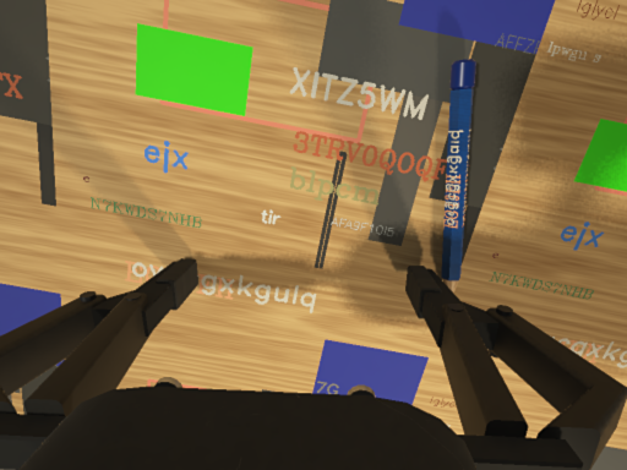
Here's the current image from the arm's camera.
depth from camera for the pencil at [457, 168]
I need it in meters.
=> 0.129
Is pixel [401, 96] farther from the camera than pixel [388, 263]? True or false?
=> false
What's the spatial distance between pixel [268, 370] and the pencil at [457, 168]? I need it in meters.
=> 0.124
